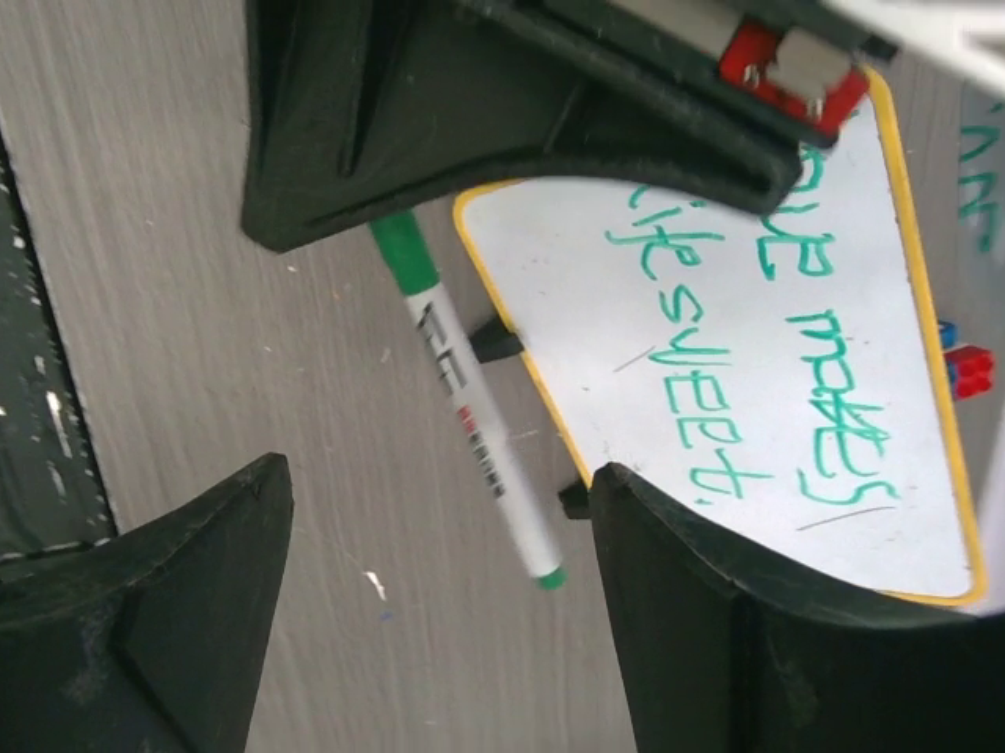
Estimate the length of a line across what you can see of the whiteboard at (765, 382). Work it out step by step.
Real size ≈ 21.3 cm
Edges: (566, 440), (936, 334)
Size in pixels = sqrt((936 - 566)^2 + (440 - 334)^2) = 385 px
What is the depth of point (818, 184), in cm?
27.3
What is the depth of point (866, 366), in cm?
31.4
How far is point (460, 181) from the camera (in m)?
0.134
